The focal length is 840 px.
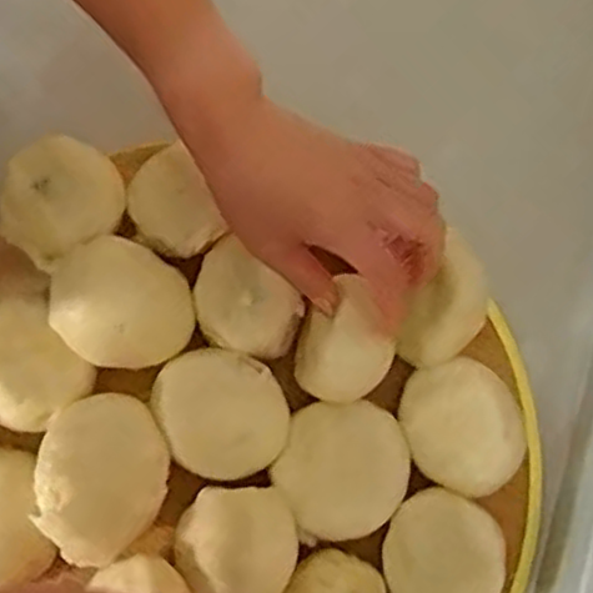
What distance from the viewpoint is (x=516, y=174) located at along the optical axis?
2.093ft

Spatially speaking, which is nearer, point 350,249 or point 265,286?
point 350,249

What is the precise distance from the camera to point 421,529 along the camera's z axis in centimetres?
48.1

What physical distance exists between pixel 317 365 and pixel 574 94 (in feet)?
0.97

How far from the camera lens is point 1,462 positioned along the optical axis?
0.49 metres

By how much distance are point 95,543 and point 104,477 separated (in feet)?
0.11

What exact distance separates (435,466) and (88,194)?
0.26 metres

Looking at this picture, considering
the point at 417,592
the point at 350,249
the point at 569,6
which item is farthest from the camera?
the point at 569,6

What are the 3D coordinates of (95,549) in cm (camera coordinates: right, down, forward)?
(-10.7, 13.6, 46.2)

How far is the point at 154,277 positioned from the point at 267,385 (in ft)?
0.29

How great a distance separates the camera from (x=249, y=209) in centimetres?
42.7

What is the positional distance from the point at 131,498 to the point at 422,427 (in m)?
0.17

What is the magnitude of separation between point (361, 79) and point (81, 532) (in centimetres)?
41.2

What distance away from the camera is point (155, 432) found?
489mm

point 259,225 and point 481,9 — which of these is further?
point 481,9

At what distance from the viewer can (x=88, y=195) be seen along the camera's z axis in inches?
19.65

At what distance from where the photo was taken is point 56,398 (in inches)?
18.86

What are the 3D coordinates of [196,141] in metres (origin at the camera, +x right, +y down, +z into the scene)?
(-0.050, -0.077, 0.418)

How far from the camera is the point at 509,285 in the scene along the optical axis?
1.983ft

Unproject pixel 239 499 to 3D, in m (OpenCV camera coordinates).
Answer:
(-0.031, 0.112, 0.468)

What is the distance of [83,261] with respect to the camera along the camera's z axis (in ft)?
1.56

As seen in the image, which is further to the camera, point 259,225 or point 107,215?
point 107,215

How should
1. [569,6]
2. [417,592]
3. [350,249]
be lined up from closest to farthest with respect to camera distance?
[350,249]
[417,592]
[569,6]
